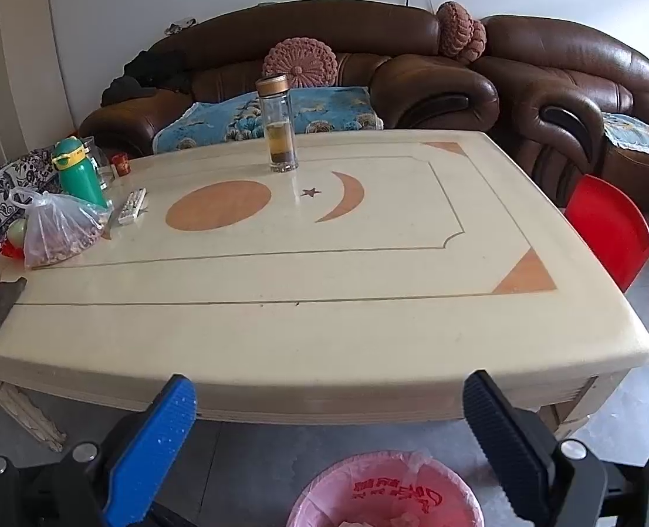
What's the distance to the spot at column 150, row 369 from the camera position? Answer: 36 cm
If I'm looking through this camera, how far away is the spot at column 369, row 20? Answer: 156 cm
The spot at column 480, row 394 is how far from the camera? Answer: 10 cm
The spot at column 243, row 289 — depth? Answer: 46 cm
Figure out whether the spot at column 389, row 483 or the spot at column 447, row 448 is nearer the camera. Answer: the spot at column 389, row 483
